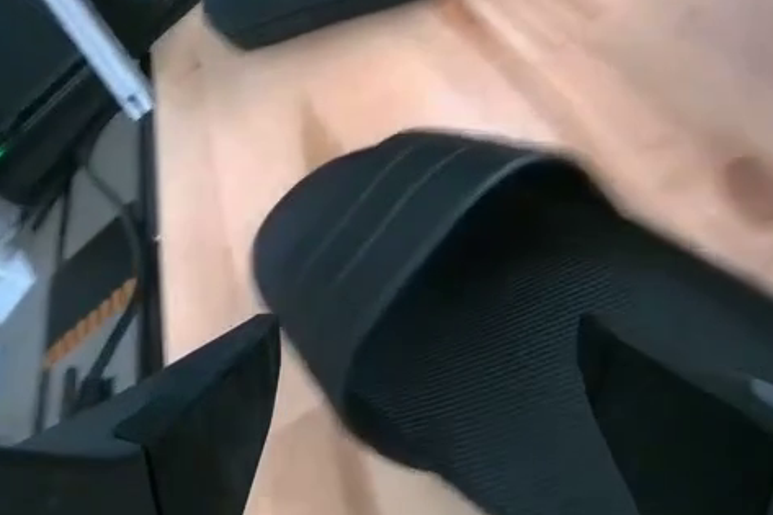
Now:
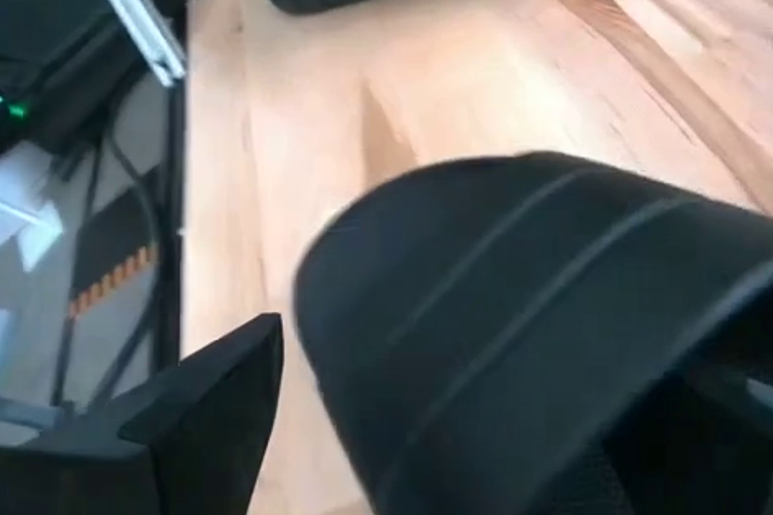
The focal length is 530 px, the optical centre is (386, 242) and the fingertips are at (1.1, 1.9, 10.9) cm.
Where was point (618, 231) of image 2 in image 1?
[435, 168]
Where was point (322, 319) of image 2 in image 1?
[271, 271]
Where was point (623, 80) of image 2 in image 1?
[492, 81]
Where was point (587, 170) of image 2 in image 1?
[428, 140]
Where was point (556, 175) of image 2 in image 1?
[408, 145]
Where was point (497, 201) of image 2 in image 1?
[376, 166]
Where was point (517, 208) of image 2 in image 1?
[385, 168]
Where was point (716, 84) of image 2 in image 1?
[557, 77]
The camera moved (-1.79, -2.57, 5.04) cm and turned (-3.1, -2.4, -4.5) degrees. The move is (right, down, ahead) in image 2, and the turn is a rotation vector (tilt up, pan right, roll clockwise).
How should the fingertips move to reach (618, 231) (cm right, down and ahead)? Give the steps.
In image 1: (435, 168)
Lens distortion: small
With the camera's turn undone = (435, 168) rotated by (3.1, 2.4, 4.5) degrees = (465, 143)
Shift in x = 465 - 618 = -153 px
Pixels from centre = 465 - 386 = 79 px
Depth = (focal length * move right - pixels from centre * move ahead) / shift = (530 * (-1.79) - 79 * 5.04) / (-153) = (-948.7 - 398.16) / (-153) = -1346.86 / (-153) = 8.8 cm
Right of the camera = (x - centre x) * depth / focal length = (618 - 386) * 8.8 / 530 = 3.9 cm
Down from the camera = (y - centre y) * depth / focal length = (231 - 242) * 8.8 / 530 = -0.2 cm
From the fingertips = (right, down, depth) - fingertips = (3.9, -0.2, 8.8) - (1.1, 1.9, 10.9) = (2.8, -2.1, -2.1) cm
Between the fingers? no
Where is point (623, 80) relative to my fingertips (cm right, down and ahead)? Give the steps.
In image 1: (492, 81)
Lens distortion: small
With the camera's turn undone = (492, 81) rotated by (3.1, 2.4, 4.5) degrees = (531, 57)
Shift in x = 531 - 623 = -92 px
Pixels from centre = 531 - 386 = 145 px
Depth = (focal length * move right - pixels from centre * move ahead) / shift = (530 * (-1.79) - 145 * 5.04) / (-92) = (-948.7 - 730.8) / (-92) = -1679.5 / (-92) = 18.3 cm
Right of the camera = (x - centre x) * depth / focal length = (623 - 386) * 18.3 / 530 = 8.2 cm
Down from the camera = (y - centre y) * depth / focal length = (80 - 242) * 18.3 / 530 = -5.6 cm
From the fingertips = (right, down, depth) - fingertips = (8.2, -5.6, 18.3) - (1.1, 1.9, 10.9) = (7.1, -7.5, 7.4) cm
Between the fingers? no
